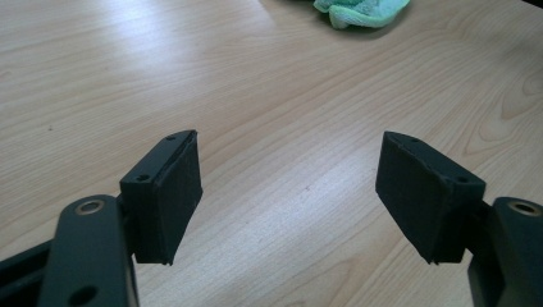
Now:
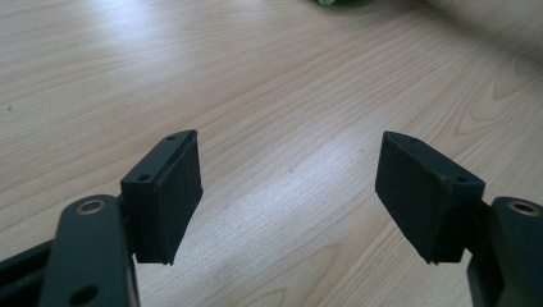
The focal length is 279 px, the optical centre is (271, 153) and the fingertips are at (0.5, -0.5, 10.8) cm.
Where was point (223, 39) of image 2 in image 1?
[241, 62]
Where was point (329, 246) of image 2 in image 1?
[344, 261]
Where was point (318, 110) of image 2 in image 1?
[332, 130]
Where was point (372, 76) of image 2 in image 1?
[382, 97]
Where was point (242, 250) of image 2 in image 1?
[263, 263]
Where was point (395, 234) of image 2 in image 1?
[406, 251]
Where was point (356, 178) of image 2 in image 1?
[369, 196]
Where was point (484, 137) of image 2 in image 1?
[493, 157]
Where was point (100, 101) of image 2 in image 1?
[129, 122]
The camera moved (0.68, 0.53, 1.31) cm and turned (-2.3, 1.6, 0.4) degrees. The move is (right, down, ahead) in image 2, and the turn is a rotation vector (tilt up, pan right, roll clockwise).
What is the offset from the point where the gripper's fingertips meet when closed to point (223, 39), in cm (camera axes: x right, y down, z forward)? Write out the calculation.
Same point in image 1: (241, 62)
Lens distortion: small, but there's too little parallax to triangulate reliably
Depth: about 26.2 cm
Right of the camera = (x - centre x) * depth / focal length = (223 - 271) * 26.2 / 279 = -4.5 cm
Down from the camera = (y - centre y) * depth / focal length = (39 - 153) * 26.2 / 279 = -10.7 cm
Offset = (right, down, depth) - fingertips = (-4.5, -10.7, 26.2) - (0.5, -0.5, 10.8) = (-5.0, -10.2, 15.4) cm
Between the fingers? no
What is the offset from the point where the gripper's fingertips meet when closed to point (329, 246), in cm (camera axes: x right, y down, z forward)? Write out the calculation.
Same point in image 1: (344, 261)
Lens distortion: small
Without the rotation = (344, 261) rotated by (2.3, -1.6, -0.4) degrees = (335, 247)
Disparity in x = 335 - 329 = 6 px, too small to triangulate
Depth: about 16.0 cm
Right of the camera = (x - centre x) * depth / focal length = (329 - 271) * 16.0 / 279 = 3.3 cm
Down from the camera = (y - centre y) * depth / focal length = (246 - 153) * 16.0 / 279 = 5.3 cm
Offset = (right, down, depth) - fingertips = (3.3, 5.3, 16.0) - (0.5, -0.5, 10.8) = (2.8, 5.8, 5.2) cm
Between the fingers? no
